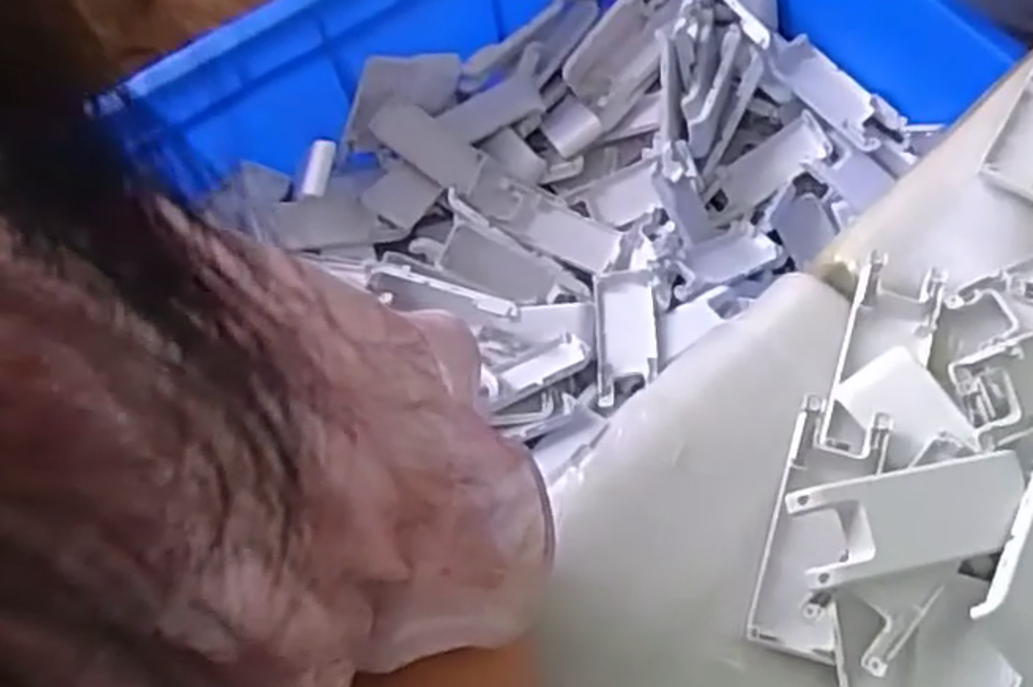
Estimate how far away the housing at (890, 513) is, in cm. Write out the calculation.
Opposite edges: (787, 511), (1019, 460)
True size: about 9.3 cm
Size in pixels = sqrt((1019 - 787)^2 + (511 - 460)^2) = 238 px
Focal length: about 960 px
Depth = focal length * true size / size in pixels = 960 * 9.3 / 238 = 37.5 cm
